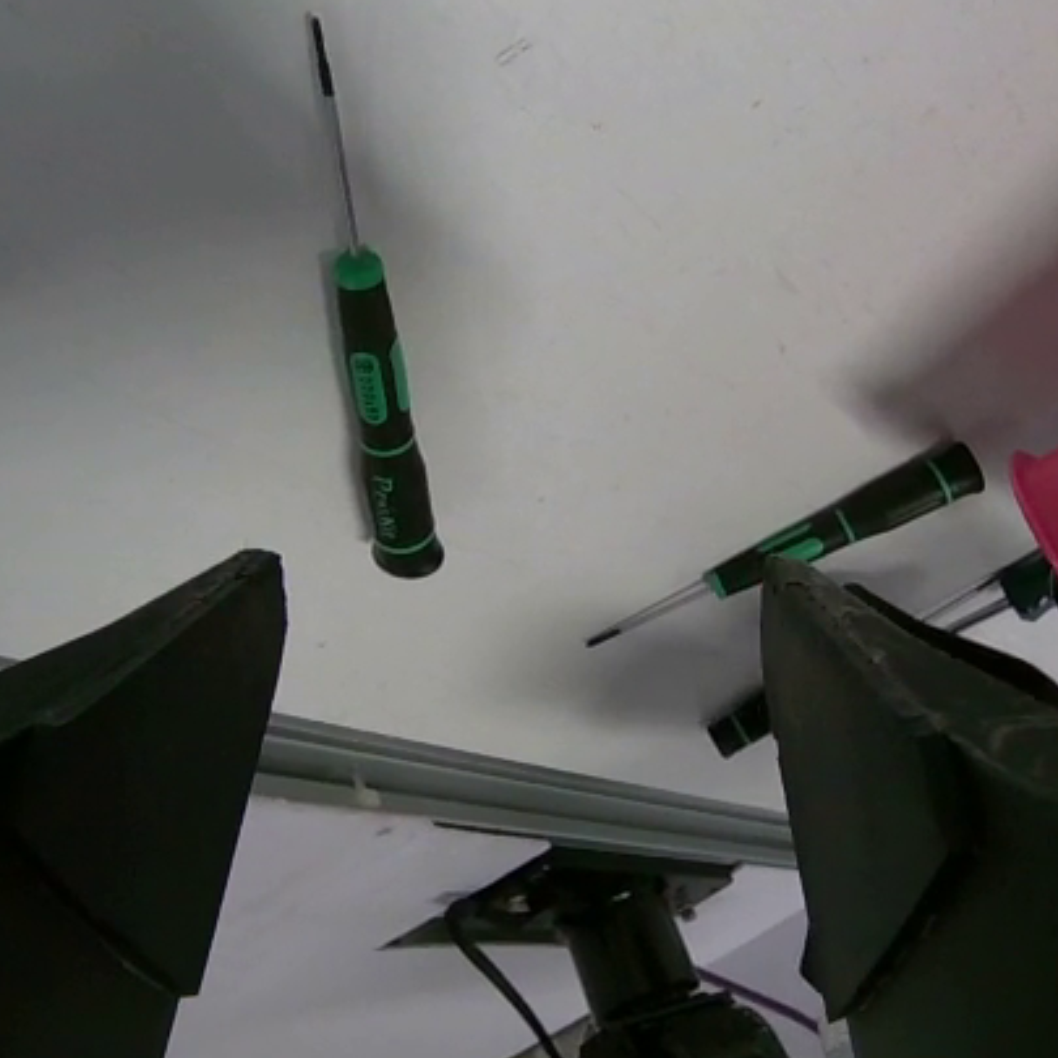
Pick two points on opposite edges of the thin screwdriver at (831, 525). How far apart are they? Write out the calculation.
True span ≈ 12.7 cm
Endpoints: (633, 614), (974, 462)
Apparent span = √((974 - 633)² + (614 - 462)²) = 373 px
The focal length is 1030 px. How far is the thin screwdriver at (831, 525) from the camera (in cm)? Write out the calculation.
Depth = focal length × true span / apparent span = 1030 × 12.7 / 373 = 35.1 cm
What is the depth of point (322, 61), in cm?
17.6
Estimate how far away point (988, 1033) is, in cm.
7.2
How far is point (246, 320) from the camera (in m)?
0.21
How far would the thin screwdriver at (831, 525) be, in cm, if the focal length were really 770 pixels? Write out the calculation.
Depth = focal length × true span / apparent span = 770 × 12.7 / 373 = 26.2 cm
